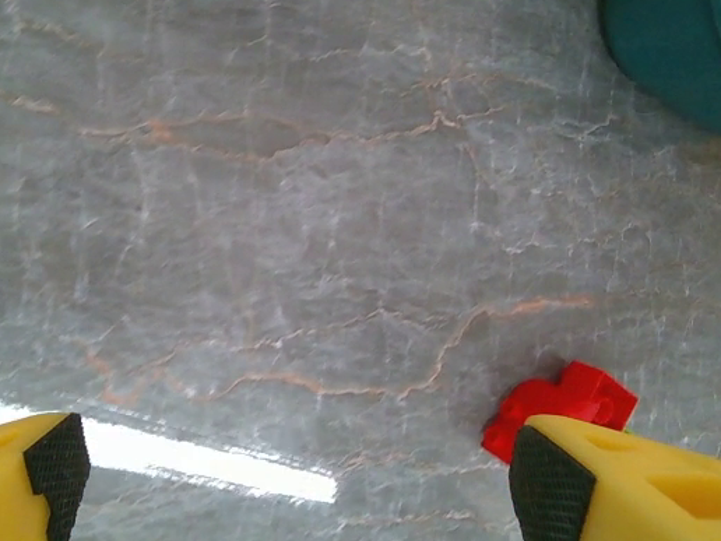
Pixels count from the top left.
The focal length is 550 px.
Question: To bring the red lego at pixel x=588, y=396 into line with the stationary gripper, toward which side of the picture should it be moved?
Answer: left

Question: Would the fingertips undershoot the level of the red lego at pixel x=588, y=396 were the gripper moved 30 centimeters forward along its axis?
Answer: no

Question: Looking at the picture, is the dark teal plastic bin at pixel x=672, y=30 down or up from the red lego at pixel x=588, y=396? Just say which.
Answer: up

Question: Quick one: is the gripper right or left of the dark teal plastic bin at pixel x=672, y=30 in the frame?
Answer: left

